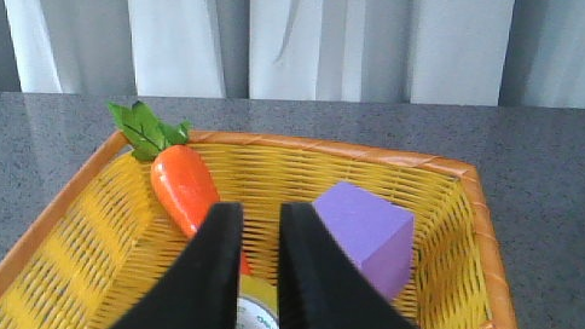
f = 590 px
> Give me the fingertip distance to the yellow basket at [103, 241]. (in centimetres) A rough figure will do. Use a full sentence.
Right now, the yellow basket is 33 cm from the gripper tips.
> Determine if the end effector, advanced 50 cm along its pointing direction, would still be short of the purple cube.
No.
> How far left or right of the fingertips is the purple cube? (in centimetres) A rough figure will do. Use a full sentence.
For the fingers to line up with the purple cube, the hand should shift 7 cm right.
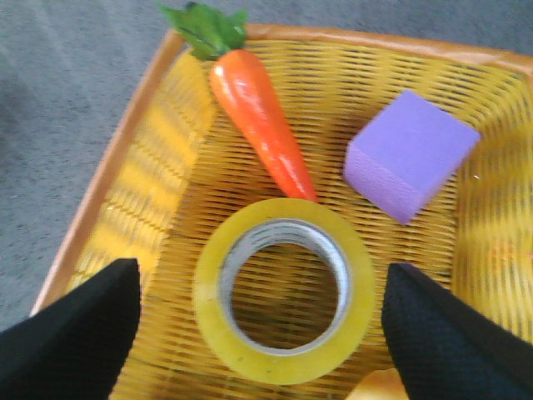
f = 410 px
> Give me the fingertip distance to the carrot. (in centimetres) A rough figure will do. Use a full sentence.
Right now, the carrot is 22 cm from the gripper tips.
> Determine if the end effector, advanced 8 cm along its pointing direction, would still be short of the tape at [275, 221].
Yes.
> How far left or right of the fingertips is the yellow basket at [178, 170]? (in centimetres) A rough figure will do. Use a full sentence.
For the fingers to line up with the yellow basket, the hand should shift 7 cm left.
